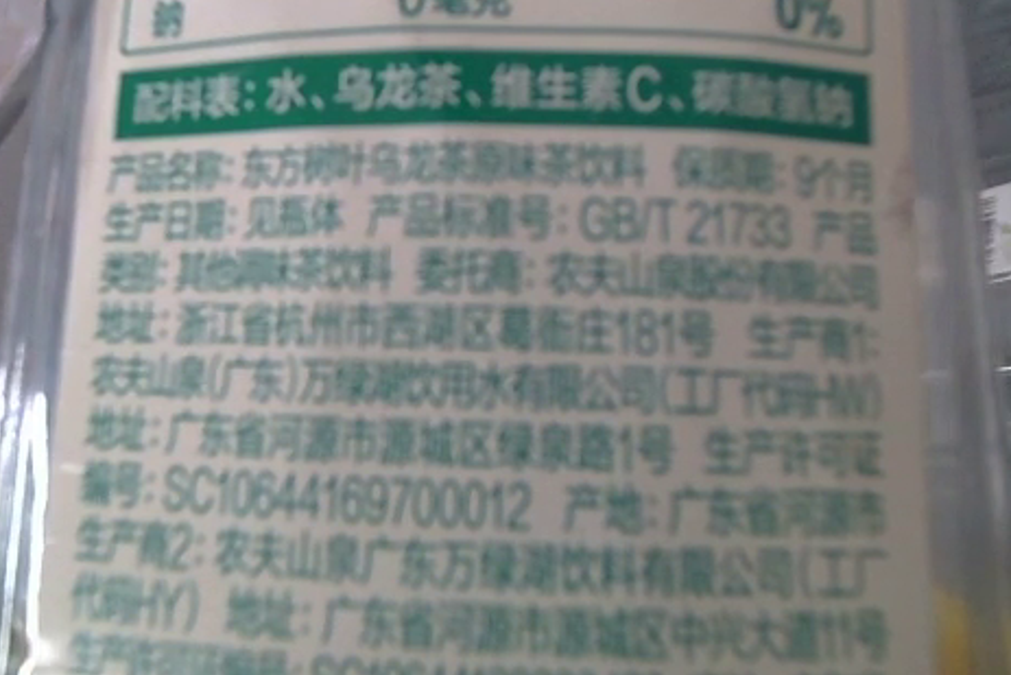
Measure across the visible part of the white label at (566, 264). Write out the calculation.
True size ≈ 5.6 cm
Opposite edges: (75, 264), (913, 264)
Size in pixels = 913 − 75 = 838 px
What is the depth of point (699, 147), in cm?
5.4
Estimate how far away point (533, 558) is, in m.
0.05
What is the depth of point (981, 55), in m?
0.34
